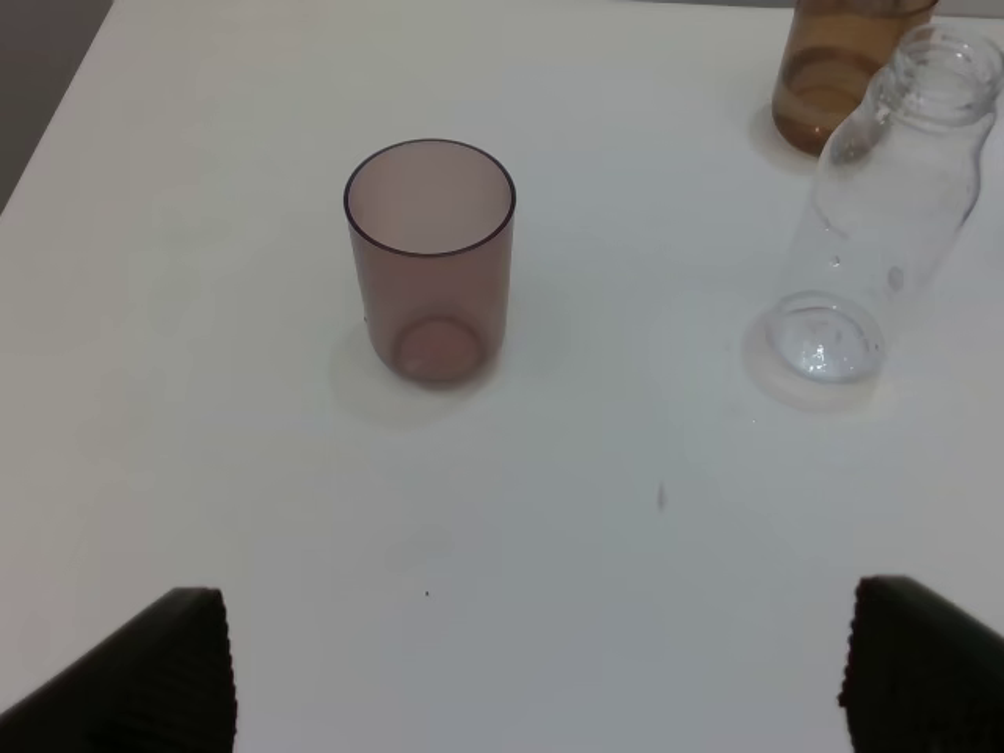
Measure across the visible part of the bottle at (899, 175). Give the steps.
Physical size ≈ 16.0 cm
Endpoints: (792, 367), (978, 37)
Size in the image = sqrt((978 - 792)^2 + (367 - 37)^2) = 379 px
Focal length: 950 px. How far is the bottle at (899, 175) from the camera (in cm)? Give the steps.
Distance = focal length * physical size / size in the image = 950 * 16.0 / 379 = 40.1 cm
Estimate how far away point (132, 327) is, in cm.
45.7
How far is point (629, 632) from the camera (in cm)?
36.7
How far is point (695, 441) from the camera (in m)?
0.423
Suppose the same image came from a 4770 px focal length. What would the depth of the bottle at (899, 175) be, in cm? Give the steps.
Distance = focal length * physical size / size in the image = 4770 * 16.0 / 379 = 201.4 cm
